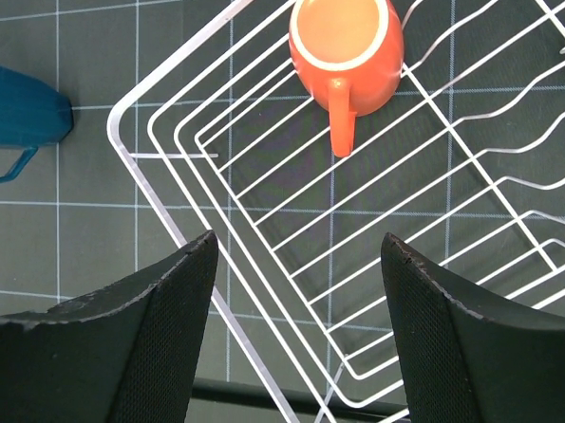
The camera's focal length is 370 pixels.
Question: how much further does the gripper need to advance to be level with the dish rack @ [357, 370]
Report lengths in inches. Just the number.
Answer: 0.6

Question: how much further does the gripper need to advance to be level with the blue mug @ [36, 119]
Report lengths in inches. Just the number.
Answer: 8.2

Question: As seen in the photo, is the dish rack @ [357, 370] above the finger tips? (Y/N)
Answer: N

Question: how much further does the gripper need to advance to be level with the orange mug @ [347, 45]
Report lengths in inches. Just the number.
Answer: 4.8

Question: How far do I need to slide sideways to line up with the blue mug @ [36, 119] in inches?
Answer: left by 10.4

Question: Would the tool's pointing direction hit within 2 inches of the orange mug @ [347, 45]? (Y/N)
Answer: Y

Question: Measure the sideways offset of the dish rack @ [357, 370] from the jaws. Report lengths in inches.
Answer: right by 2.1

